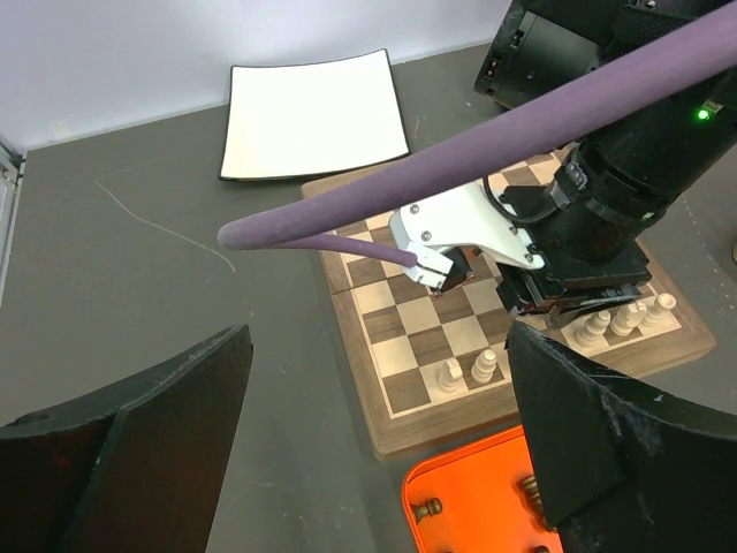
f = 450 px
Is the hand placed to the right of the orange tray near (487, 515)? Nope
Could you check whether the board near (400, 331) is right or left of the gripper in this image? right
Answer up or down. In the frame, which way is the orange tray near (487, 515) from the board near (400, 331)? down
